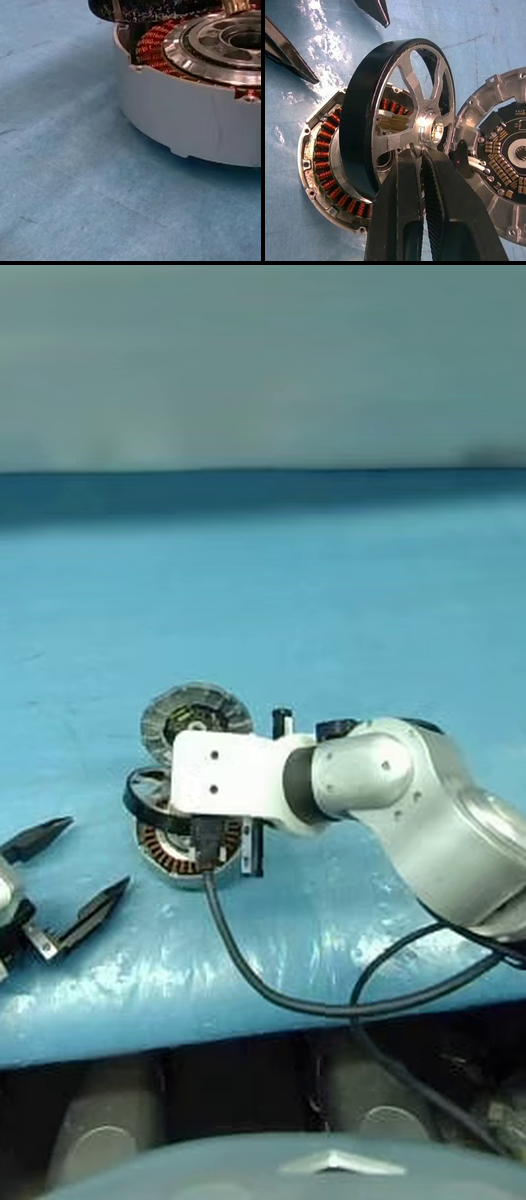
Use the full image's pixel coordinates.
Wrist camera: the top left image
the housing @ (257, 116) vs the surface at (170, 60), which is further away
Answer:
The surface at (170, 60).
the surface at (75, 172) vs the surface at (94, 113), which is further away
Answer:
The surface at (94, 113).
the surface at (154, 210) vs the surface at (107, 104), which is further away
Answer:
The surface at (107, 104).
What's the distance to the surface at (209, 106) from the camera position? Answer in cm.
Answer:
11.9cm.
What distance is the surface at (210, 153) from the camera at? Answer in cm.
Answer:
12.7cm.
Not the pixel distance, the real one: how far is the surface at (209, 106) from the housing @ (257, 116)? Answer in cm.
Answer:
1.3cm.
